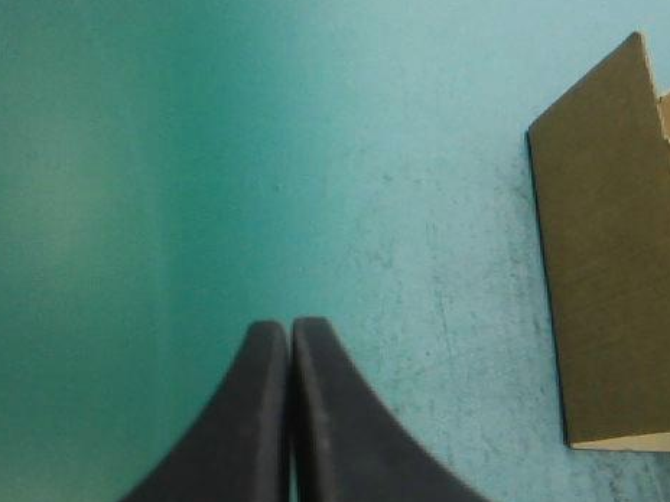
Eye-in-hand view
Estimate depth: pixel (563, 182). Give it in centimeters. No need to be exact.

approx. 40 cm

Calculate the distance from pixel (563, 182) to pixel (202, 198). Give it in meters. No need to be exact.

approx. 0.21 m

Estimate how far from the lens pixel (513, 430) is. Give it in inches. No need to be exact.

approx. 15 in

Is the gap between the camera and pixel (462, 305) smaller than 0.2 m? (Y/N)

N

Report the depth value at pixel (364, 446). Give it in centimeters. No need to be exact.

approx. 8 cm

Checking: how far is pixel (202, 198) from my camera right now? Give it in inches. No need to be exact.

approx. 17 in

